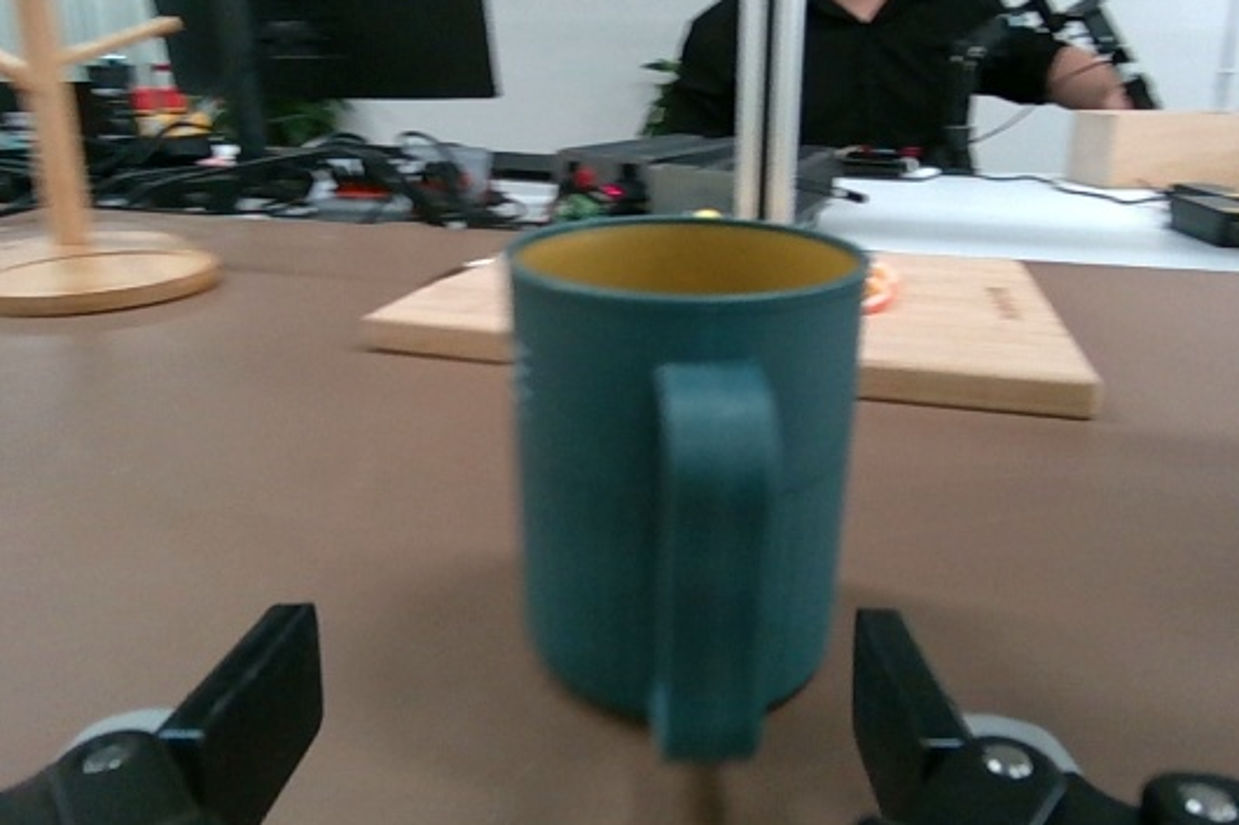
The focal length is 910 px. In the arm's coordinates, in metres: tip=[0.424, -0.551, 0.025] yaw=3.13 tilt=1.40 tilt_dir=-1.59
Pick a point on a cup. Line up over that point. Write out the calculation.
Cup: at (686, 342)
Spot straight below the gripper: (588, 803)
Offset right in the image ≈ 0.018 m
Offset up in the image ≈ 0.015 m
Image right, in the arm's axes = (cos(yaw), sin(yaw)) = (cos(3.13), sin(3.13)) = (-1.000, 0.012)
Image up, in the arm's axes = (-sin(yaw), cos(yaw)) = (-0.012, -1.000)
Move = offset right × image right + offset up × image up = 0.018 × (-1.000, 0.012) + 0.015 × (-0.012, -1.000) = (-0.018, -0.015) m
Target = tip + move = (0.424, -0.551) + (-0.018, -0.015) = (0.406, -0.566) m
Length of the move = √((-0.018)² + (-0.015)²) = 0.023 m
Lined up before moving (within 0.02 m)? 0.023 ≥ 0.02, so no
